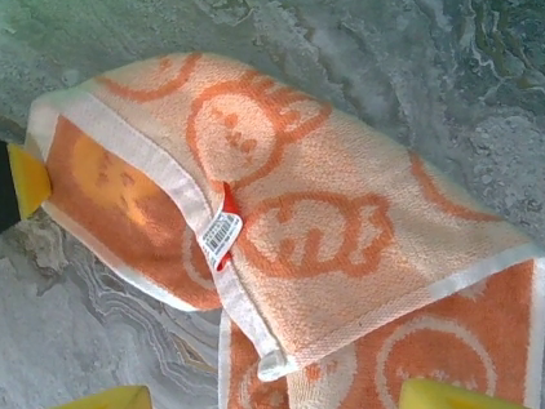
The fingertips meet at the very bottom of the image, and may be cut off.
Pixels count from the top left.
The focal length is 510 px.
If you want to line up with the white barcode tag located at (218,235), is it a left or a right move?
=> The white barcode tag located at (218,235)? left.
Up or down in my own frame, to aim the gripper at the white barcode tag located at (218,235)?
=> It's down.
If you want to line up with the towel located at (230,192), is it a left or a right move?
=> The towel located at (230,192)? left.
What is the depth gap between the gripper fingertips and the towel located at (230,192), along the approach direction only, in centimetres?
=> 12.4 centimetres forward.
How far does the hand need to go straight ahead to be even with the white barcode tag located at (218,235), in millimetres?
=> 118 millimetres ahead.
